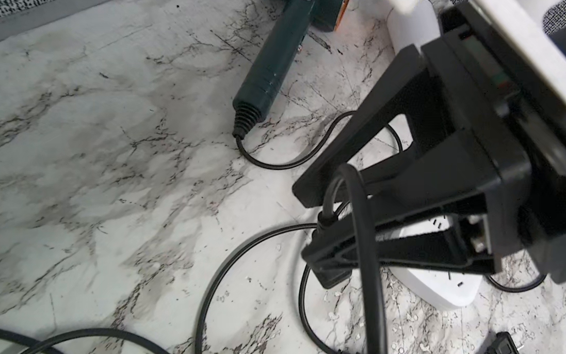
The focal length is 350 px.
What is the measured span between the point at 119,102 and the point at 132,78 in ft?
0.089

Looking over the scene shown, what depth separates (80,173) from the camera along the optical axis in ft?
1.029

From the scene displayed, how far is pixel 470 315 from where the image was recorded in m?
0.320

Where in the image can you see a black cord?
(372, 284)

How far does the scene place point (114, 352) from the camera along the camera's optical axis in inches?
10.47

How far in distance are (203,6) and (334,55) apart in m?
0.152

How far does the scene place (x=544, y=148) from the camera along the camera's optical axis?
8.0cm

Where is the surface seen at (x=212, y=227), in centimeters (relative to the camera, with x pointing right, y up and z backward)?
(-5.5, -4.0, -31.4)

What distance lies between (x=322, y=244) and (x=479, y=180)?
56 mm

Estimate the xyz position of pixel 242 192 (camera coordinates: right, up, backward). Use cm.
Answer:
(-3.2, -1.4, -33.2)

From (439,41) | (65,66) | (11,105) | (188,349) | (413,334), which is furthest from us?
(65,66)

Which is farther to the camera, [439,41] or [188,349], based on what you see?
[188,349]

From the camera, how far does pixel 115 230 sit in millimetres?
300

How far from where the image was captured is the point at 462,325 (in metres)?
0.314

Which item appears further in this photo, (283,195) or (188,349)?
(283,195)

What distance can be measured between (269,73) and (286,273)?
18.1cm

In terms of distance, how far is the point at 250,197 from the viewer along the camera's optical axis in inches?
13.04

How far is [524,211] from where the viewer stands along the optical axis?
89mm
